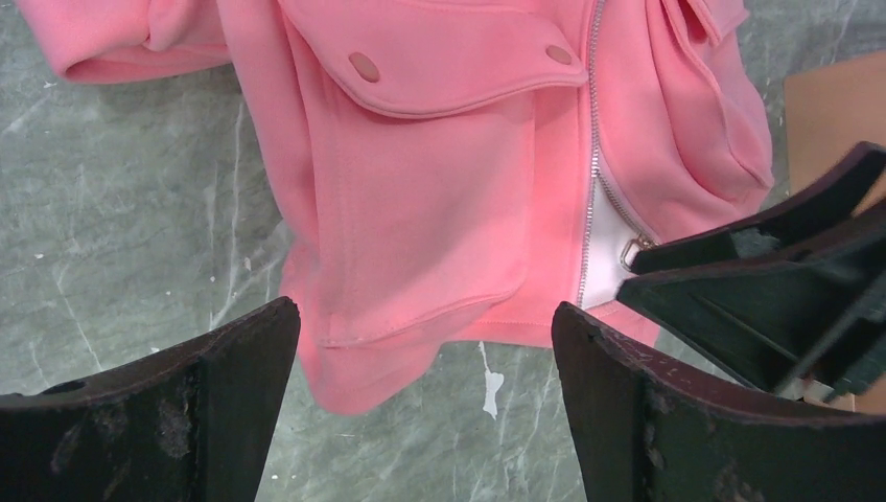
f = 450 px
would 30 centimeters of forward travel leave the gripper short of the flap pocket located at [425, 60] Nope.
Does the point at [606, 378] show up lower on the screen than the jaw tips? Yep.
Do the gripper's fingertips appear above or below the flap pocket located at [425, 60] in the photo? Below.
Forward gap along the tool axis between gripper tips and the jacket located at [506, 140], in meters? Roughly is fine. ~0.14 meters.
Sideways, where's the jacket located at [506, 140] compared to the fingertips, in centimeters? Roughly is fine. Right by 4 centimeters.
